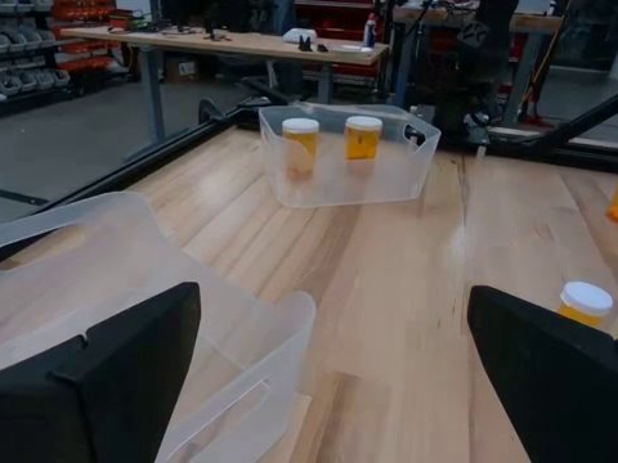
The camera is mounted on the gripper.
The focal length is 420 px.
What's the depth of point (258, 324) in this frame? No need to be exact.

0.28 m

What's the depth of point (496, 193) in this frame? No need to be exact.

0.54 m

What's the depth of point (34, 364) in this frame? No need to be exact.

0.06 m

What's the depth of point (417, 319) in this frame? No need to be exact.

0.32 m

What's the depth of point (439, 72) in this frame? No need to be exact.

0.63 m

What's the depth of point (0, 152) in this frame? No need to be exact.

2.82 m

